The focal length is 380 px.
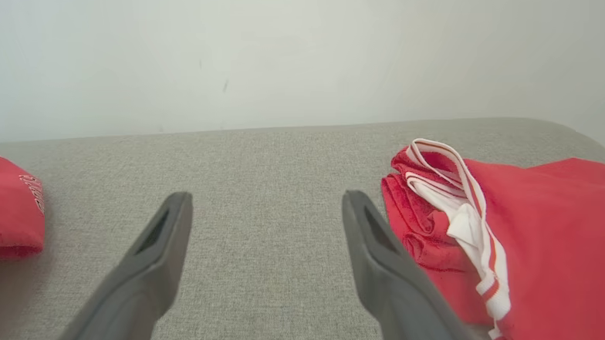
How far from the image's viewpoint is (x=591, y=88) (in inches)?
21.80

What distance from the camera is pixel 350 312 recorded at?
21.9 cm

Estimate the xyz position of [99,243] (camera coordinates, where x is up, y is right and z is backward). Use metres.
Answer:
(-0.052, -0.144, -0.259)

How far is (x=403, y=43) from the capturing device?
51.3 cm

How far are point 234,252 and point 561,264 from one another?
0.190m

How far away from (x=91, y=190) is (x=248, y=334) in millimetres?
197

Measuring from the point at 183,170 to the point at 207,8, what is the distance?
256 mm

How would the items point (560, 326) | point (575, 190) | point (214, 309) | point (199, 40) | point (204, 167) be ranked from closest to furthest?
1. point (560, 326)
2. point (214, 309)
3. point (575, 190)
4. point (204, 167)
5. point (199, 40)

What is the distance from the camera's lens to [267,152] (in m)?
0.366

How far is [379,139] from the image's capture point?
15.47 inches

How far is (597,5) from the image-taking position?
0.492m

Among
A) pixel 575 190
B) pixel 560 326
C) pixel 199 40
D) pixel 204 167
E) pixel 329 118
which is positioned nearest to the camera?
pixel 560 326

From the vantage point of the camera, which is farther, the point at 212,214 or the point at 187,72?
the point at 187,72

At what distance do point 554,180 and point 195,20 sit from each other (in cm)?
43.7

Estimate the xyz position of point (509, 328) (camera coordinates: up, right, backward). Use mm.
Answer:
(-75, 98, -185)

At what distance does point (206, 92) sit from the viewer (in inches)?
21.46

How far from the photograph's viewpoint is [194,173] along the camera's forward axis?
0.333 m

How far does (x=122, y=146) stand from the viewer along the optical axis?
1.283 feet

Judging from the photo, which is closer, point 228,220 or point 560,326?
point 560,326

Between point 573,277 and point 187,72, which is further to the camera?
point 187,72

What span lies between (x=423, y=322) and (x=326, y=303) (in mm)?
159

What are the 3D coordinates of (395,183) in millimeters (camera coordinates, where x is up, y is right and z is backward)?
(-11, 72, -302)

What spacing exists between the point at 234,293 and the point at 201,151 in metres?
0.182
